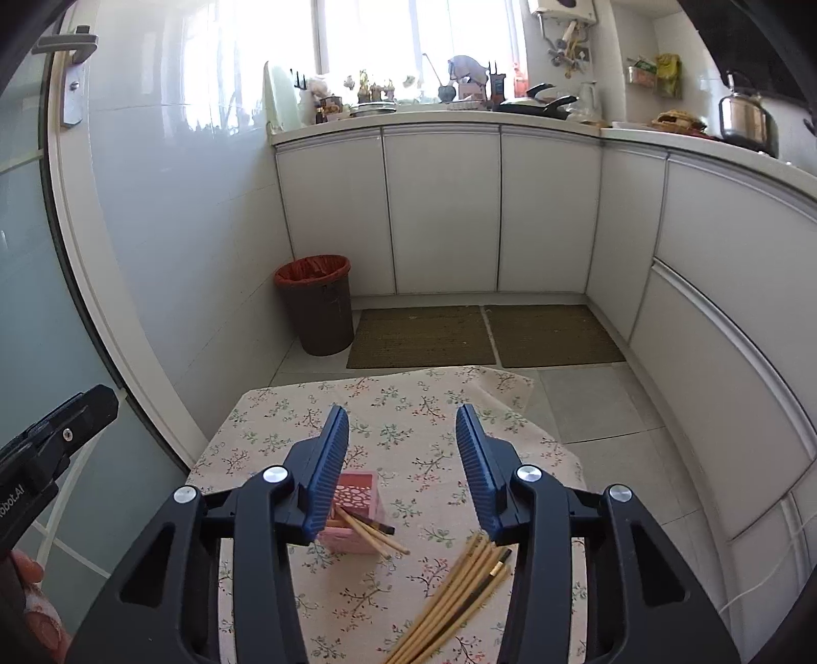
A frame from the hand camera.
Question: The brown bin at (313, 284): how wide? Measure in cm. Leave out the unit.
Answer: 22.2

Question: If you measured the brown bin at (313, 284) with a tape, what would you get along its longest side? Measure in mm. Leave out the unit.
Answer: 362

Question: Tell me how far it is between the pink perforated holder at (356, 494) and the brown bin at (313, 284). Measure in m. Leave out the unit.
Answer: 0.725

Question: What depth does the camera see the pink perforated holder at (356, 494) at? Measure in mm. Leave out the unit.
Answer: 314

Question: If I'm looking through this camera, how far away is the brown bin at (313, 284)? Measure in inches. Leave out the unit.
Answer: 36.2

